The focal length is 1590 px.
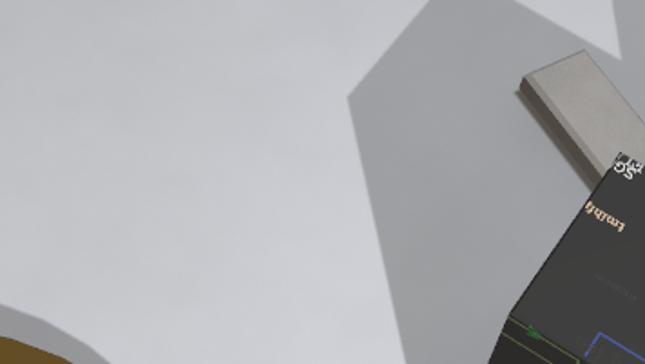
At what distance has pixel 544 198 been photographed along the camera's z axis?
0.60 meters

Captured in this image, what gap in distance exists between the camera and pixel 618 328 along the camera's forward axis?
430 millimetres

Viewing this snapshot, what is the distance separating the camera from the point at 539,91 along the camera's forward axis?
2.020 feet

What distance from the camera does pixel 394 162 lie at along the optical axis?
0.60m

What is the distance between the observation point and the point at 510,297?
0.58 meters
